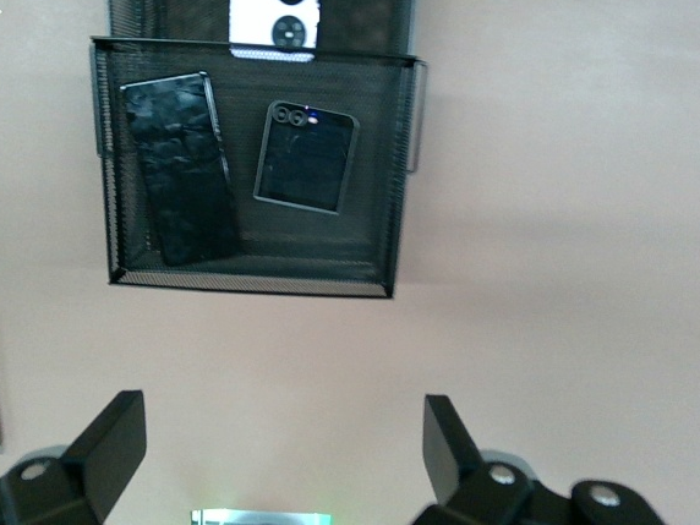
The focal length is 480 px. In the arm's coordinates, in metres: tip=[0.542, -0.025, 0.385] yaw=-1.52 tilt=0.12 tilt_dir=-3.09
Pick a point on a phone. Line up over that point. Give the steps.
Phone: pixel (171, 111)
Going straight down, the gripper lands at: (306, 205)
Offset right in the picture ~ -0.107 m
Offset up in the picture ~ 0.104 m
Picture right, in the arm's axes = (cos(yaw), sin(yaw)) = (cos(-1.52), sin(-1.52)) = (0.051, -0.999)
Picture up, in the arm's axes = (-sin(yaw), cos(yaw)) = (0.999, 0.051)
Move = offset right * picture right + offset up * picture up = -0.107 * (0.051, -0.999) + 0.104 * (0.999, 0.051) = (0.098, 0.112) m
Target = tip + move = (0.542, -0.025) + (0.098, 0.112) = (0.640, 0.087) m
Distance to move = sqrt(0.098**2 + 0.112**2) = 0.149 m
Lined up before moving (within 0.02 m)? 0.149 >= 0.02, so no
